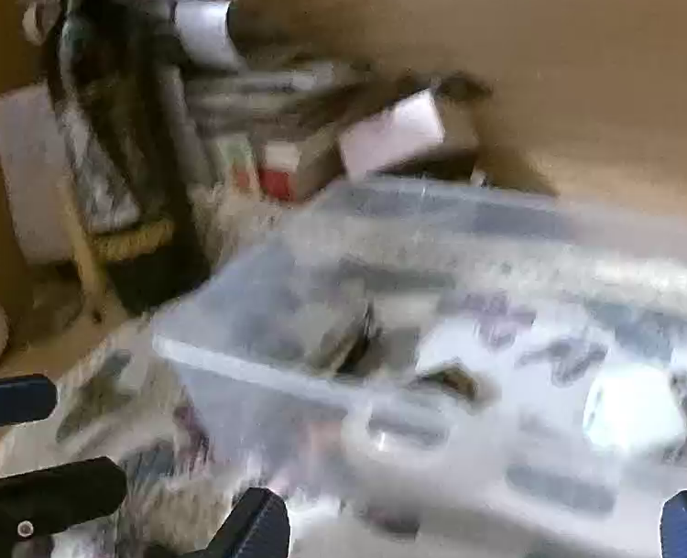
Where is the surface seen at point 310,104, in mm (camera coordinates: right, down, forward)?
(-24, -110, 347)

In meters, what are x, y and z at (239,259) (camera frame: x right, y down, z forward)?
(-0.048, -0.009, 0.259)

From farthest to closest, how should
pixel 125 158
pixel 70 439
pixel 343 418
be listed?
1. pixel 125 158
2. pixel 70 439
3. pixel 343 418

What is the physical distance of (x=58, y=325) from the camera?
0.408m

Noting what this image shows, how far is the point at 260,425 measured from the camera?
0.212m

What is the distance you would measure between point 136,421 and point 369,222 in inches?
6.97

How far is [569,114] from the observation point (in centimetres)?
35.6

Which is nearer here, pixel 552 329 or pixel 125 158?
pixel 552 329

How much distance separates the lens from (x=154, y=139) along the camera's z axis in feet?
1.127

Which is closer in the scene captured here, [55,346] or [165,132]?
[165,132]

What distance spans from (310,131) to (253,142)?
0.038 m

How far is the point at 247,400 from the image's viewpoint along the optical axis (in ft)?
0.677

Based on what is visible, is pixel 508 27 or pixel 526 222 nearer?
pixel 526 222

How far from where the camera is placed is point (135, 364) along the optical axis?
32.6 cm

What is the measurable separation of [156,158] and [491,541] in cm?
29.4

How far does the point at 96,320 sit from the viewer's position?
399mm

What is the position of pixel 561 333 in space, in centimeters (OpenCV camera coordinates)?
(11.8, 2.9, 29.0)

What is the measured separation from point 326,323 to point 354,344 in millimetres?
44

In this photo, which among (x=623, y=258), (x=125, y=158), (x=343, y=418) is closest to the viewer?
(x=343, y=418)

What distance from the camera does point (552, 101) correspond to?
35.8cm

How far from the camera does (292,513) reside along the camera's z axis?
0.722 ft

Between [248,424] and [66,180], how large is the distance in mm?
281

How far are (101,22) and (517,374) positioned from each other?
1.052 feet
